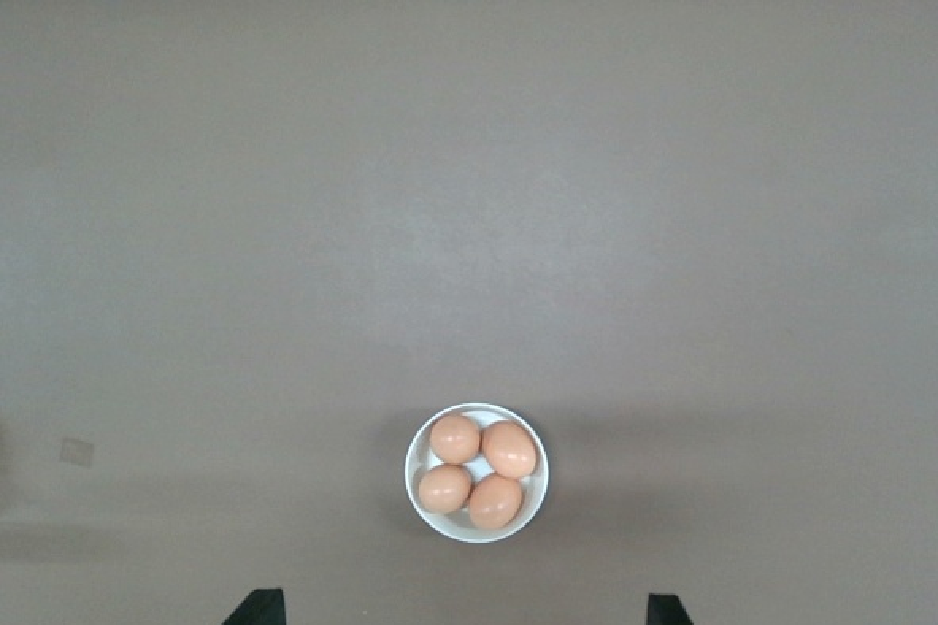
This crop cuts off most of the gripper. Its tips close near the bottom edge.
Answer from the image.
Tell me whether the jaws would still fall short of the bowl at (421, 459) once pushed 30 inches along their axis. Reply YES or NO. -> NO.
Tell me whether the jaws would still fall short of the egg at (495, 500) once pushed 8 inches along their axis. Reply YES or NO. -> YES.
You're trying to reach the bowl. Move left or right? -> Left.
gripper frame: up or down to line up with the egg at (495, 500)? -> Down.
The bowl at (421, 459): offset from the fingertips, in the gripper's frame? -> Left 2.5 inches / down 1.9 inches / forward 14.3 inches.
